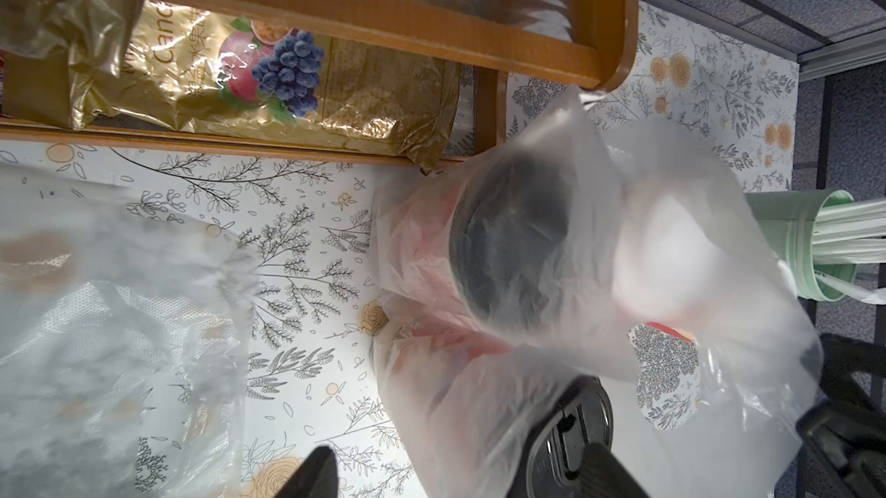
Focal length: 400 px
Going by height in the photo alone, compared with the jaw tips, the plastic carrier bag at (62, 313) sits higher.
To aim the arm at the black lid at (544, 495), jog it 1.8 inches right and 4.3 inches down.
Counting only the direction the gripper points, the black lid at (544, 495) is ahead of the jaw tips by 2.4 inches.
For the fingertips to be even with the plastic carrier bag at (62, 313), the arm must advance 5.6 inches.
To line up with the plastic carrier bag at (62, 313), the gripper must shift left.
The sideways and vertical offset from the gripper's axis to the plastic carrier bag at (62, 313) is 9.7 inches left and 2.6 inches down.
